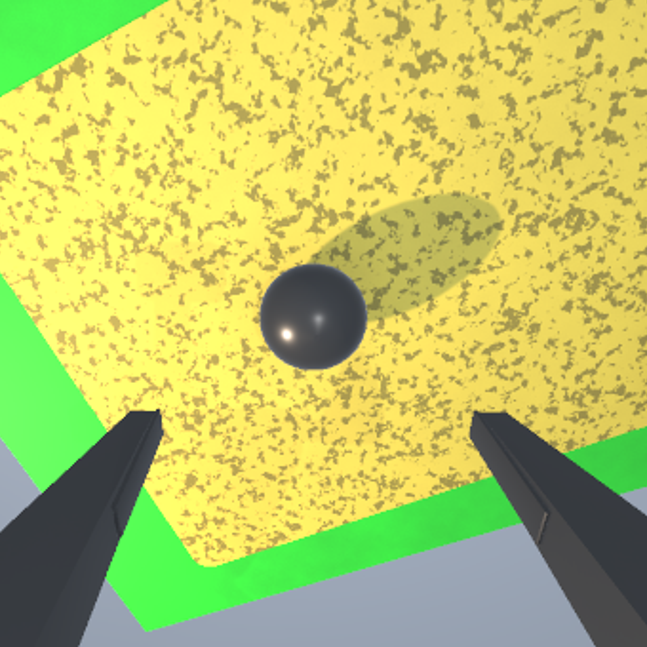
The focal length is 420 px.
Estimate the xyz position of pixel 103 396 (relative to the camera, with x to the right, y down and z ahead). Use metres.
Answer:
(-0.146, 0.048, 0.261)

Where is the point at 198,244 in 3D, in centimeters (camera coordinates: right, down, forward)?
(-7.3, -4.5, 23.3)

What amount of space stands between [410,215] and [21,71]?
0.714 feet

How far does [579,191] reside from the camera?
9.76 inches

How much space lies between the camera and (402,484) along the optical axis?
309 millimetres

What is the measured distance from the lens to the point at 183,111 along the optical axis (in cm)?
20.8

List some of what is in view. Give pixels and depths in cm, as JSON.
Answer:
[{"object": "ball", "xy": [313, 316], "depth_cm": 19.8}]

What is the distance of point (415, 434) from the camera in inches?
11.61

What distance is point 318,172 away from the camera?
22.7 centimetres

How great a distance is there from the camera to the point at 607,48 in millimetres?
224

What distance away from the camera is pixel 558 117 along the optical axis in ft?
0.763

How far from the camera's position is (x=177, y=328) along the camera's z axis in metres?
0.250
